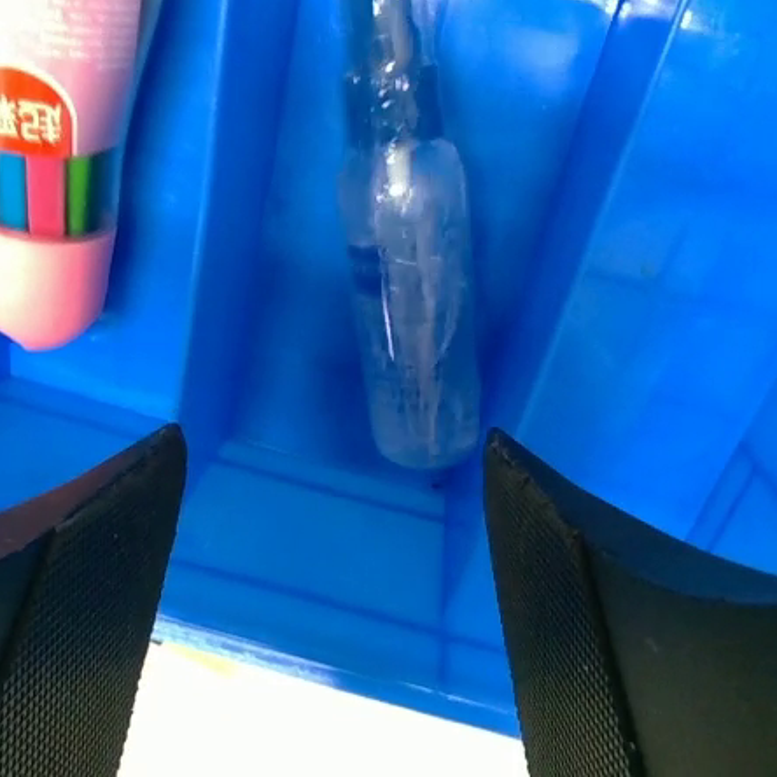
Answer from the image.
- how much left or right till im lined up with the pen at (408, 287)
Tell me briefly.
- 1.8 cm right, approximately.
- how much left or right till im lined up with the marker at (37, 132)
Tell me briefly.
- 7.1 cm left, approximately.
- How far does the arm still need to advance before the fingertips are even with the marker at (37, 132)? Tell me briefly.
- Around 6.3 cm forward.
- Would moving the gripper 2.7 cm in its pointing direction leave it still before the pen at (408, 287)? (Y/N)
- Y
